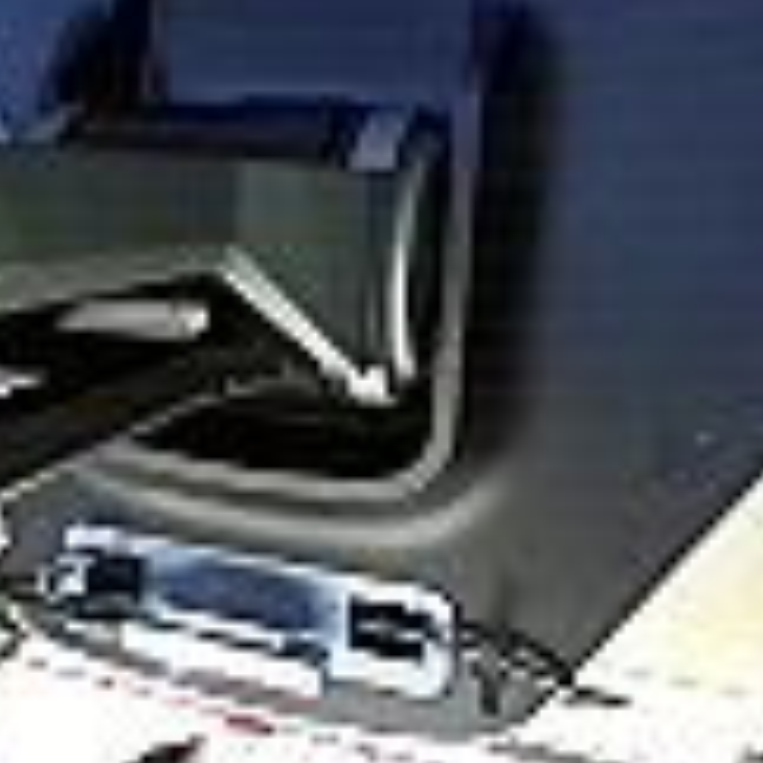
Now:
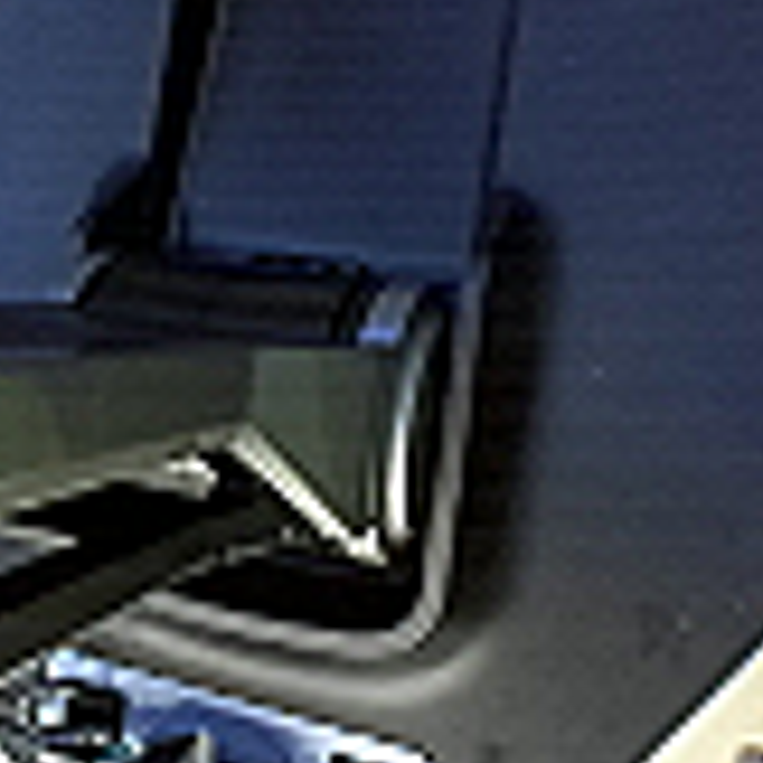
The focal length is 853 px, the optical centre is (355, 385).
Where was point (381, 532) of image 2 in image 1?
[387, 372]
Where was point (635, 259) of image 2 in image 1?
[638, 61]
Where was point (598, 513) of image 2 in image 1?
[608, 336]
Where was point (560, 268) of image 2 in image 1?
[558, 79]
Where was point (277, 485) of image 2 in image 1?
[273, 315]
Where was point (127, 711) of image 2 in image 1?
[145, 575]
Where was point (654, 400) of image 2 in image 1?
[663, 213]
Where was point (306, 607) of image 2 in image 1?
[313, 459]
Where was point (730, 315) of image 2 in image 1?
[740, 115]
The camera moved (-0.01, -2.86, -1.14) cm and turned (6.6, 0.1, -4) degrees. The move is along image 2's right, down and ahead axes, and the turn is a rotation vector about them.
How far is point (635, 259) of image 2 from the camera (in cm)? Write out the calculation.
Match in image 1: (638, 61)
Lens distortion: small
Corrected for the turn = (638, 61) rotated by (-6.6, -0.1, 4) degrees = (644, 189)
Shift in y = 189 - 259 = -70 px
Pixels from centre = 189 - 385 = -196 px
Depth = (focal length * move down - pixels from centre * move ahead) / shift = (853 * (-2.86) - (-196) * (-1.14)) / (-70) = (-2439.58 - 223.44) / (-70) = -2663.02 / (-70) = 38.0 cm
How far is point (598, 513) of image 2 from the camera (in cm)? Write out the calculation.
Match in image 1: (608, 336)
Lens distortion: small
Corrected for the turn = (608, 336) rotated by (-6.6, -0.1, 4) degrees = (606, 452)
Shift in y = 452 - 513 = -61 px
Pixels from centre = 452 - 385 = 67 px
Depth = (focal length * move down - pixels from centre * move ahead) / shift = (853 * (-2.86) - 67 * (-1.14)) / (-61) = (-2439.58 - (-76.38)) / (-61) = -2363.2 / (-61) = 38.7 cm
